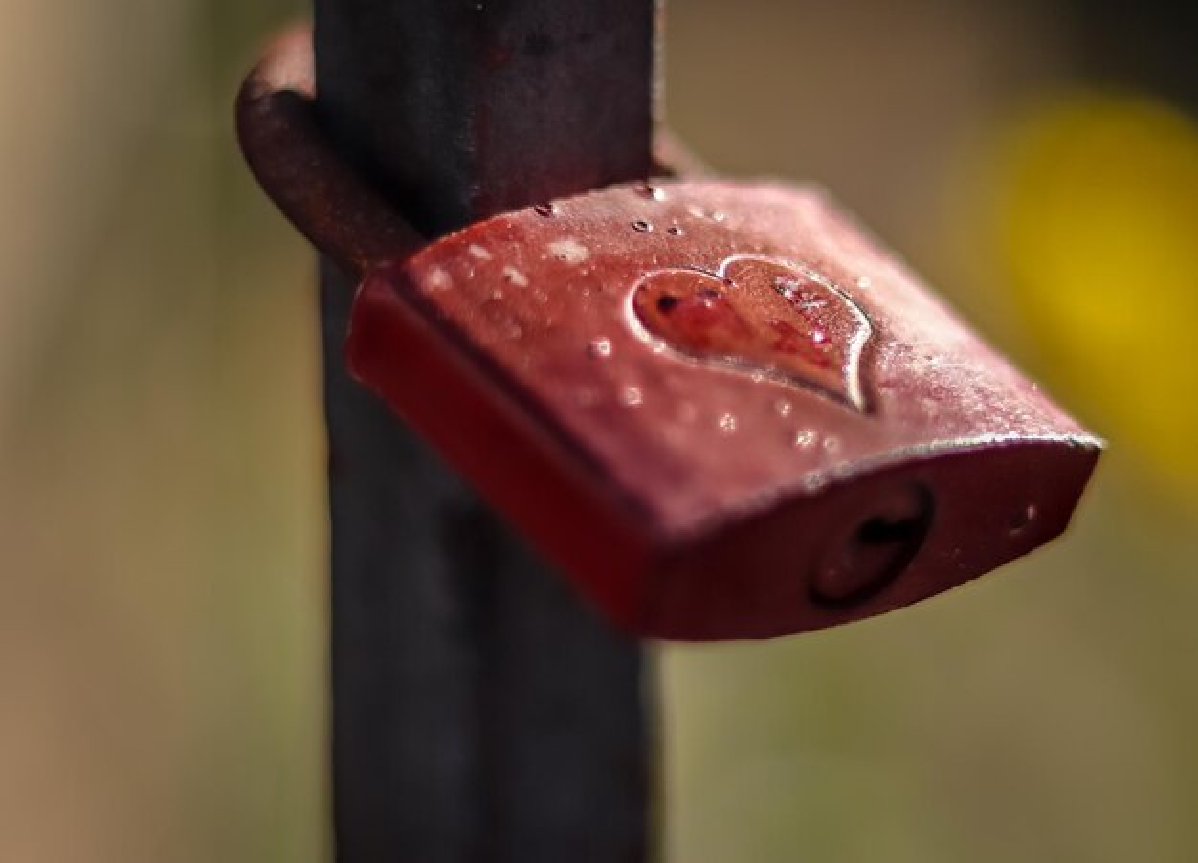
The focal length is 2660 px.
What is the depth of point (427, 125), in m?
0.175
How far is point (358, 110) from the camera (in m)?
0.180
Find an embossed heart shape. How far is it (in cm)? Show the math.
Position in the image: (760, 324)
Endpoints: (634, 289), (864, 349)
Apparent span = √((864 - 634)² + (349 - 289)²) = 238 px
Physical span ≈ 1.5 cm
Distance = focal length · physical span / apparent span = 2660 · 1.5 / 238 = 16.8 cm
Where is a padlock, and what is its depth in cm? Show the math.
Position in the image: (693, 387)
Endpoints: (249, 157), (1053, 532)
Apparent span = √((1053 - 249)² + (532 - 157)²) = 887 px
Physical span ≈ 5.6 cm
Distance = focal length · physical span / apparent span = 2660 · 5.6 / 887 = 16.8 cm
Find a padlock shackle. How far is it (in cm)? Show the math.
Position in the image: (326, 173)
Endpoints: (238, 134), (705, 173)
Apparent span = √((705 - 238)² + (173 - 134)²) = 469 px
Physical span ≈ 3.2 cm
Distance = focal length · physical span / apparent span = 2660 · 3.2 / 469 = 18.1 cm
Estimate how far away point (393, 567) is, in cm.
19.0
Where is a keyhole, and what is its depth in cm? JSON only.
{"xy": [873, 550], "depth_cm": 16.7}
